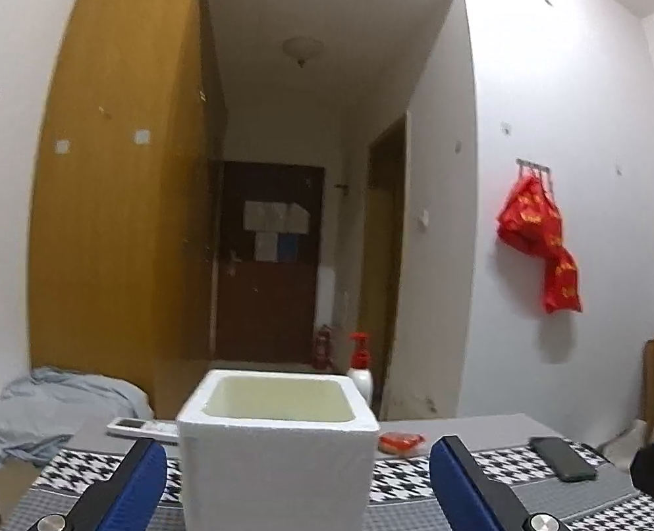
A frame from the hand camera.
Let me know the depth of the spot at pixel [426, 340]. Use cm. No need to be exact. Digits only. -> 200
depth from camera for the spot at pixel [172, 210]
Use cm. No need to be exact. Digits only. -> 178
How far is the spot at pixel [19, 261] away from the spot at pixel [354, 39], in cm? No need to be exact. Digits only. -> 237
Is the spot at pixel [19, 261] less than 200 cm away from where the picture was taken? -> yes
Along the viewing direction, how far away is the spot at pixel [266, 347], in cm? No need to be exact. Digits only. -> 411
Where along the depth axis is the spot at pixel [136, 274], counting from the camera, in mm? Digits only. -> 1471
